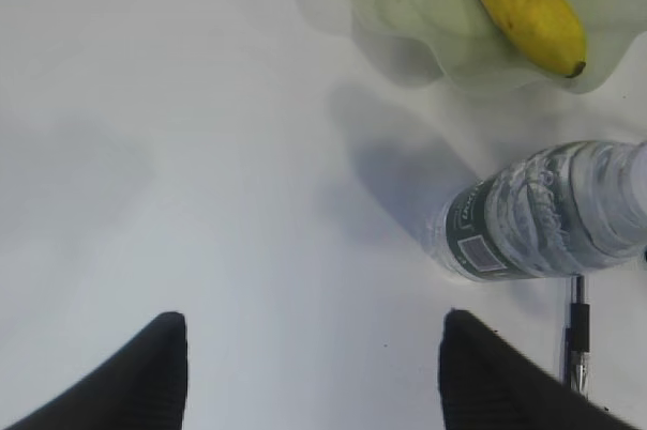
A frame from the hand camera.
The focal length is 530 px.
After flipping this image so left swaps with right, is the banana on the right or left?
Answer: left
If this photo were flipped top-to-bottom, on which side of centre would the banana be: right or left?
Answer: right
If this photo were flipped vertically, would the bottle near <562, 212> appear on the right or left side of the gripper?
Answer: right
